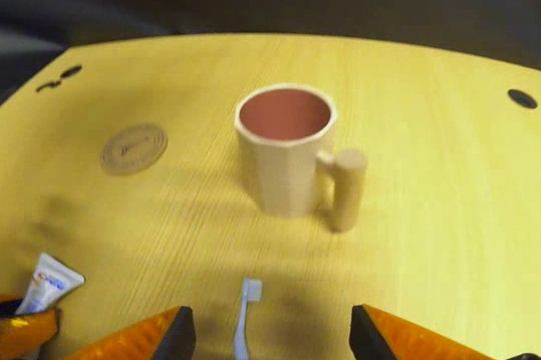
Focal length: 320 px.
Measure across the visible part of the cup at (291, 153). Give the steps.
True size ≈ 9.1 cm
Edge pixels: (239, 145), (365, 165)
Apparent size = √((365 − 239)² + (165 − 145)²) = 128 px
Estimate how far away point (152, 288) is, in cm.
24.3
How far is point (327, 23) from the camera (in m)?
0.514
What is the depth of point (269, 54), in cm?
51.6
